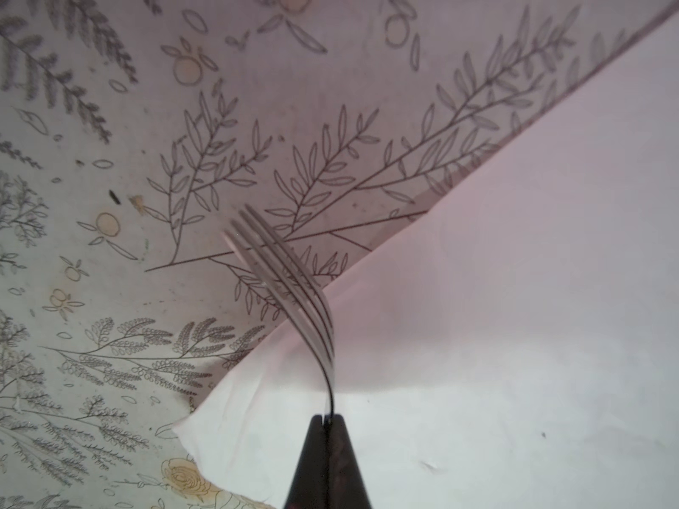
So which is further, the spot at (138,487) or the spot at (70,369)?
spot at (138,487)
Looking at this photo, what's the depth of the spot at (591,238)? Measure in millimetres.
83
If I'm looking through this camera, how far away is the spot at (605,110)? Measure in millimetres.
74
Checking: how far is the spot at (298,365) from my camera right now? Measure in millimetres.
106
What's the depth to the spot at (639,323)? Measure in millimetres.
89
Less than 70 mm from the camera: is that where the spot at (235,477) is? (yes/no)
no
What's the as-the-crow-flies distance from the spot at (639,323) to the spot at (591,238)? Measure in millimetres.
31
